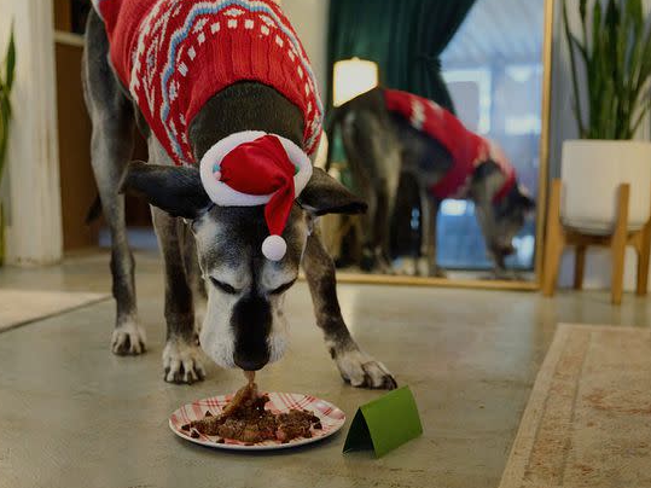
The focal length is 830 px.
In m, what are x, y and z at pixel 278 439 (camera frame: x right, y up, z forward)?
(-0.09, -0.37, 1.58)

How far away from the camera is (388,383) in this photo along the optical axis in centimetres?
202

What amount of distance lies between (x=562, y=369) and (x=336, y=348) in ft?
2.02

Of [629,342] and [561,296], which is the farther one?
[561,296]

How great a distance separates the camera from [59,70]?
4948 mm

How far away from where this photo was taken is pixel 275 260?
140 cm

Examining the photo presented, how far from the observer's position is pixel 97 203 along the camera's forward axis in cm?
328

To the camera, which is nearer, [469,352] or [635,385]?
[635,385]

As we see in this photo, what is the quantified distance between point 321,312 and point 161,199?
2.41 ft

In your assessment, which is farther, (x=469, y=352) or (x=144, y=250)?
(x=144, y=250)

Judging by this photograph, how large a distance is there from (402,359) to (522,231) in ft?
5.25

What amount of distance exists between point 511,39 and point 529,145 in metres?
0.48

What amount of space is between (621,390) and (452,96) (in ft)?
6.78

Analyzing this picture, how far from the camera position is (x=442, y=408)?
6.18 ft

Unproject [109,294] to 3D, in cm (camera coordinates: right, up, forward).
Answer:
(-90, -21, 345)

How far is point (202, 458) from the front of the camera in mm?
1547

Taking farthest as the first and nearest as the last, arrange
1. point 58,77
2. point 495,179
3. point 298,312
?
point 58,77 > point 495,179 > point 298,312

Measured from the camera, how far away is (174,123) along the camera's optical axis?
183cm

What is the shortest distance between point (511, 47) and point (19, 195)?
8.74ft

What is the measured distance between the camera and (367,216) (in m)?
3.92

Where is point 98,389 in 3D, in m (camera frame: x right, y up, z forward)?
(-0.56, -0.36, 2.04)

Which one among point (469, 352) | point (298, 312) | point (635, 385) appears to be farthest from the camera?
point (298, 312)

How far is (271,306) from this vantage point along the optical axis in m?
1.45
